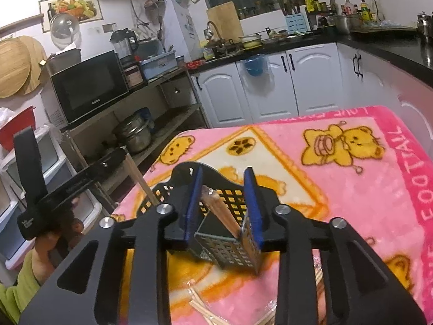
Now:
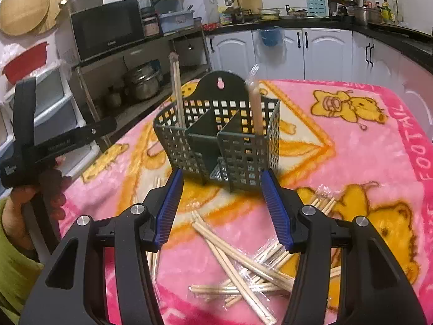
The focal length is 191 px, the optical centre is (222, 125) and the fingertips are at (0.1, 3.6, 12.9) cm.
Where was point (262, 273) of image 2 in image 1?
out of view
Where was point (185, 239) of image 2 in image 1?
[185, 314]
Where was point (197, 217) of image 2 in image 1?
[193, 294]
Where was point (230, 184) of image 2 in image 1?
[220, 263]
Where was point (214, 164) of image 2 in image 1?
[200, 249]
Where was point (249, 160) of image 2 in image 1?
[231, 251]
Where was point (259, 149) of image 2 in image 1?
[237, 246]
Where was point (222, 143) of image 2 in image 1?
[201, 239]
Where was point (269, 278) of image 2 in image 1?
out of view
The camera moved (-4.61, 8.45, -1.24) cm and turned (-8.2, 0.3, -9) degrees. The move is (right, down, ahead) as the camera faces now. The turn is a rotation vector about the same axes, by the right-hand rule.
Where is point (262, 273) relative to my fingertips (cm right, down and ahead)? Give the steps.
In image 1: out of view, so can't triangulate
Estimated depth: about 15.9 cm
Right of the camera: about 4.4 cm
Down from the camera: about 16.2 cm
From the fingertips = (right, down, depth) - fingertips = (4.4, 16.2, 15.9) - (0.1, 3.6, 12.9) = (4.3, 12.6, 3.0) cm
Would closing now pinch that exact spot? no
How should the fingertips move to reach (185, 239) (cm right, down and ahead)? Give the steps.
In image 1: (185, 314)
Lens distortion: too large to triangulate
Estimated depth: about 22.0 cm
Right of the camera: about -4.9 cm
Down from the camera: about 15.3 cm
From the fingertips = (right, down, depth) - fingertips = (-4.9, 15.3, 22.0) - (0.1, 3.6, 12.9) = (-5.0, 11.7, 9.1) cm
Would closing now pinch that exact spot? no
